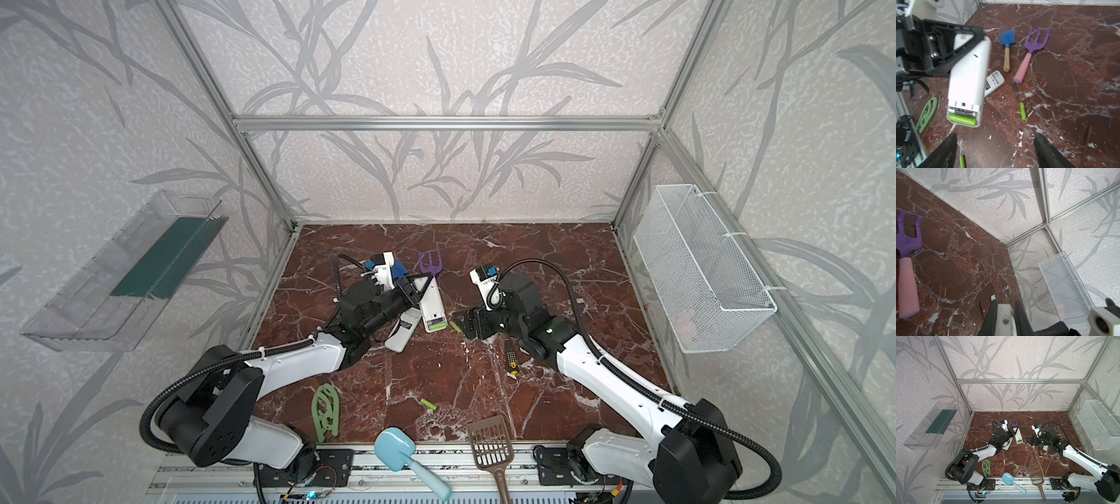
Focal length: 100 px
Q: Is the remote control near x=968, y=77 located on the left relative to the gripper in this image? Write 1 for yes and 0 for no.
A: 1
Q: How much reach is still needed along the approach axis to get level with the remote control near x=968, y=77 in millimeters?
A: About 58 mm, forward only.
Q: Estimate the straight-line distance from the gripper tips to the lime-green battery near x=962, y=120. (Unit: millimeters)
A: The gap is 56 mm.
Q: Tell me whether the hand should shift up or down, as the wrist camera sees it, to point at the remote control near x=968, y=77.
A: Should be up.
